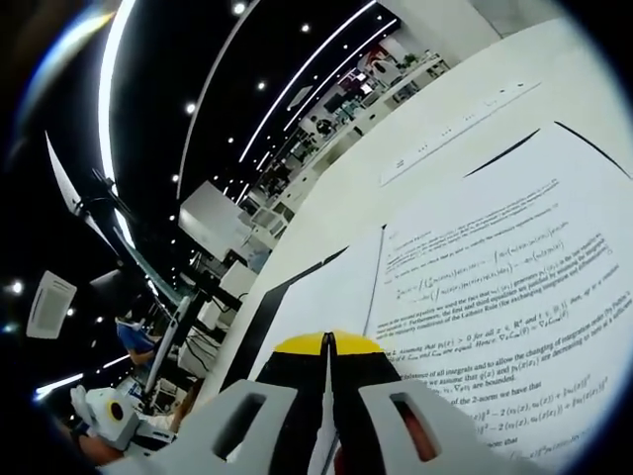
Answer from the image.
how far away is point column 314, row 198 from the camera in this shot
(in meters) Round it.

About 0.70 meters.

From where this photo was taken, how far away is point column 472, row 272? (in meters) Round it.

The camera is 0.09 meters from point column 472, row 272.

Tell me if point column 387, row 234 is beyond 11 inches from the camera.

No

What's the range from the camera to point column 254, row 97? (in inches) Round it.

Roughly 138 inches.

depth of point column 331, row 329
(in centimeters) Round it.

16 centimeters from the camera.

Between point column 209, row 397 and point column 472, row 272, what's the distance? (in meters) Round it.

Estimated: 0.45 meters.

